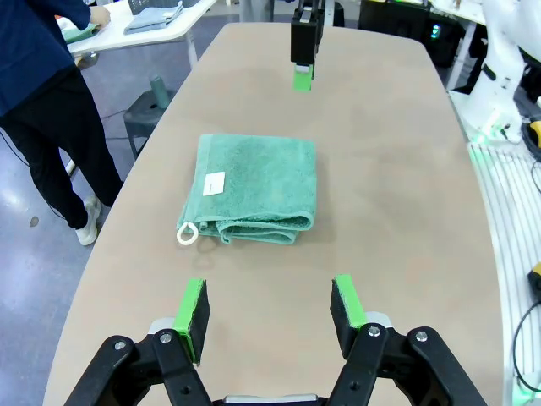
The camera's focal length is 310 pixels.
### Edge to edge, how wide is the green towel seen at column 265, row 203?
roughly 17.4cm

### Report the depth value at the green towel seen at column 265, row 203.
roughly 39.6cm

